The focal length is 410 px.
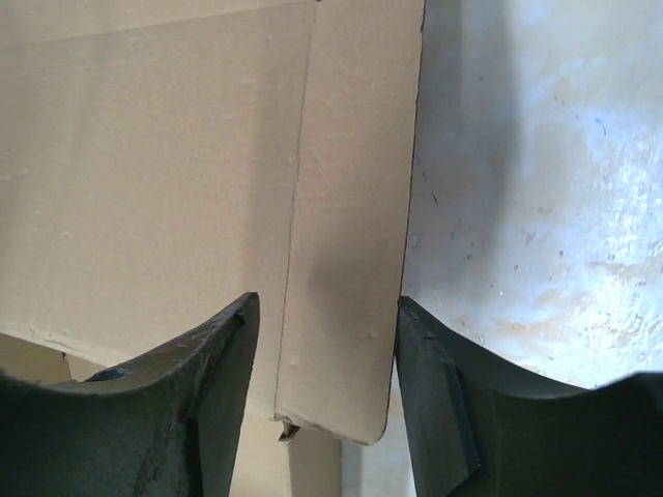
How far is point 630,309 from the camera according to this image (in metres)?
0.16

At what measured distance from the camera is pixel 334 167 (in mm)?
159

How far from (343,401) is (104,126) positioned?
0.639 ft

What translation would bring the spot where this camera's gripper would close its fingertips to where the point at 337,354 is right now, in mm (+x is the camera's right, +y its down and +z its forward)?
(6, 20, 8)

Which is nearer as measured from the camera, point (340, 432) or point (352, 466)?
point (340, 432)

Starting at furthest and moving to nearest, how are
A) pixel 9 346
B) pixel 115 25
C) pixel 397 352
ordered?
pixel 9 346
pixel 115 25
pixel 397 352

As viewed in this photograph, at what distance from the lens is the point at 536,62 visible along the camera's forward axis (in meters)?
0.15

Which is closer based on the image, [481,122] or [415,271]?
[481,122]

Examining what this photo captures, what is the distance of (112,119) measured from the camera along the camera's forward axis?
22.1 cm

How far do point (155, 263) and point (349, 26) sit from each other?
0.14 m

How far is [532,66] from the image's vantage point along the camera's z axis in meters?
0.15

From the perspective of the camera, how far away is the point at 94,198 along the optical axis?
0.23 metres

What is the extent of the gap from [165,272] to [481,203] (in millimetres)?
153

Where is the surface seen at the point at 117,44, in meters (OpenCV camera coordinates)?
(-0.115, -0.112, 0.215)

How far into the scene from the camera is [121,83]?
216 millimetres

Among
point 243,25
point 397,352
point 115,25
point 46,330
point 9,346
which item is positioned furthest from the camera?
point 9,346

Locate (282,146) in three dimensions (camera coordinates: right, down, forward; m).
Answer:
(-0.021, -0.046, 0.176)

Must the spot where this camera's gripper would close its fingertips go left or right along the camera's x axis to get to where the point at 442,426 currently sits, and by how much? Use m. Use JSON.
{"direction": "right", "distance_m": 0.027}

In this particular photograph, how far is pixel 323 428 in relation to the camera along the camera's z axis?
6.32 inches

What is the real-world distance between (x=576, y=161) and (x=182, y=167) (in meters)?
0.17

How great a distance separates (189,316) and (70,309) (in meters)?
0.09

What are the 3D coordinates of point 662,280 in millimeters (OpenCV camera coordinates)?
(125, 11, 151)

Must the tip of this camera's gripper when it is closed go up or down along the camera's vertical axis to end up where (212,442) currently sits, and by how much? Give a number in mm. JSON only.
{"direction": "down", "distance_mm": 24}

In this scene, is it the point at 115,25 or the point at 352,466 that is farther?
the point at 352,466

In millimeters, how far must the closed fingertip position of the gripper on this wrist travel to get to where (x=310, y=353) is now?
25

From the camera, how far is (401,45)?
146 mm

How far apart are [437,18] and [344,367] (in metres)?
0.14
